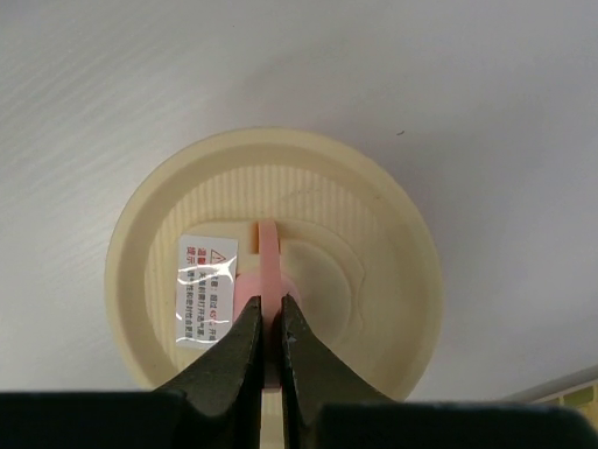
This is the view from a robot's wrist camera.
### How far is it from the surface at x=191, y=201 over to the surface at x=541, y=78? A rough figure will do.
roughly 18 centimeters

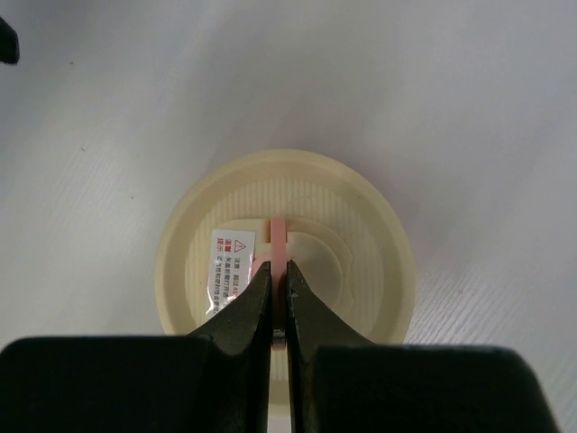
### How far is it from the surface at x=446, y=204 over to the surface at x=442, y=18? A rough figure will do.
roughly 11 centimeters

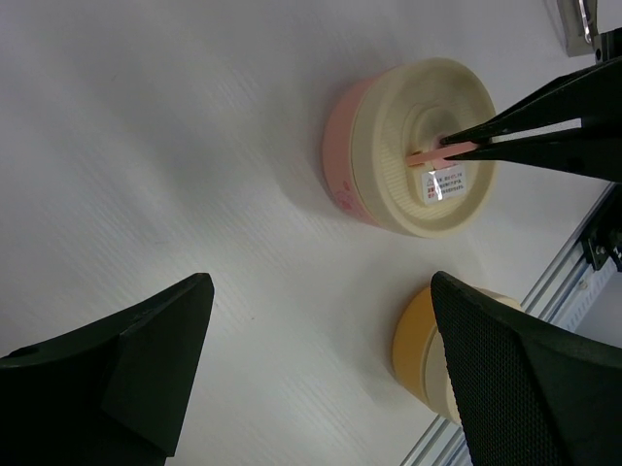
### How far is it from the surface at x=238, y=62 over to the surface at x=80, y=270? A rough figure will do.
roughly 15 centimeters

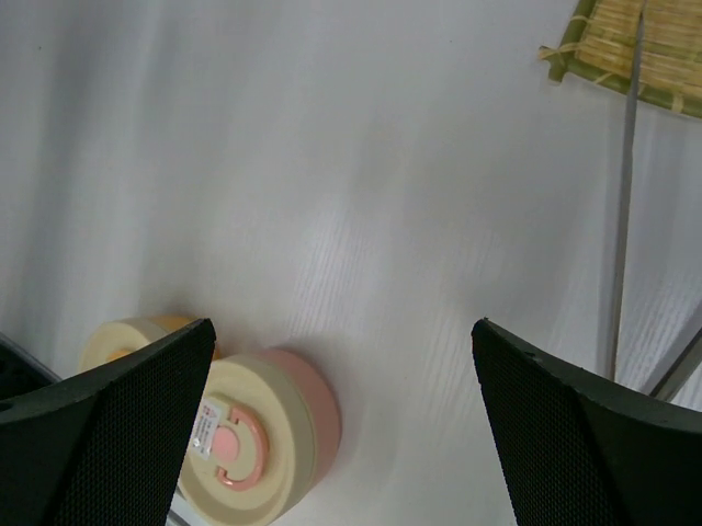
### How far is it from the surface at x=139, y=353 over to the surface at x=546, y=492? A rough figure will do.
roughly 10 centimeters

